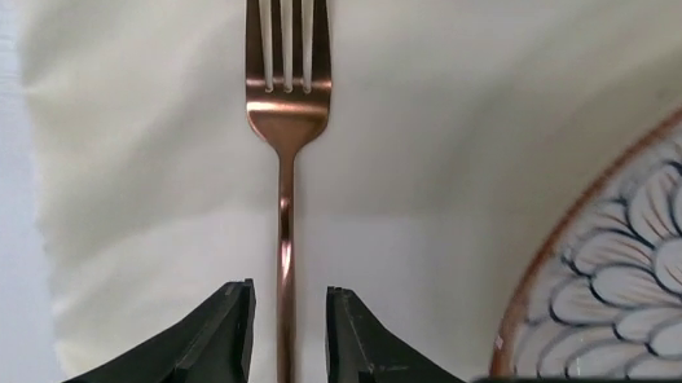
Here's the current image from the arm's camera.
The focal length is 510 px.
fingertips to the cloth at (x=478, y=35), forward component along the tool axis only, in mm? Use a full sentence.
The forward distance from the fingertips along the approach axis to the cloth at (x=478, y=35) is 57 millimeters.
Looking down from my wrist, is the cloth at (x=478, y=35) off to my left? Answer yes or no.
No
